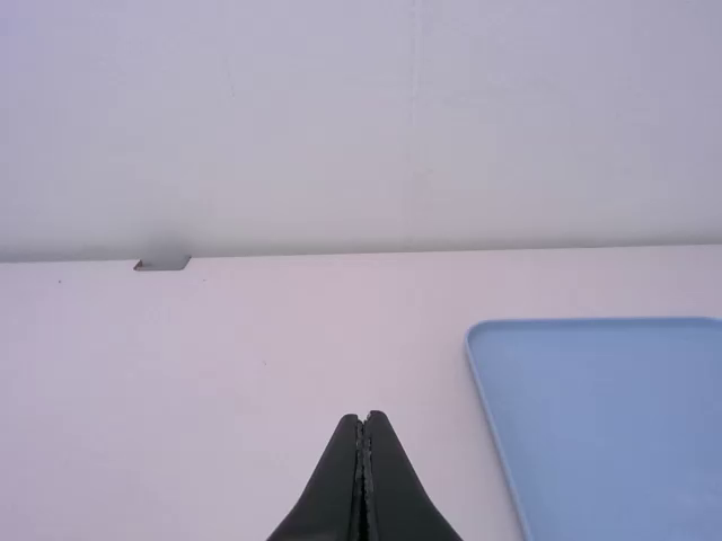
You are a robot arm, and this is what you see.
Estimate the true distance between the spot at 138,295 and the spot at 186,194. Round it.
about 0.14 meters
Find the distance between the spot at 340,236 and the camera. Round it.
about 0.60 meters
Compare the depth of the spot at 396,210 and the spot at 573,498. Which is farther?
the spot at 396,210
Could you check if the spot at 649,291 is closer to the camera than 0.3 meters? Reply YES or NO.
NO
Length of the straight line joining the spot at 649,291 and the spot at 396,210? Round it.
about 0.31 meters
Looking at this photo, what's the depth of the spot at 186,194? Round it.
about 0.56 meters
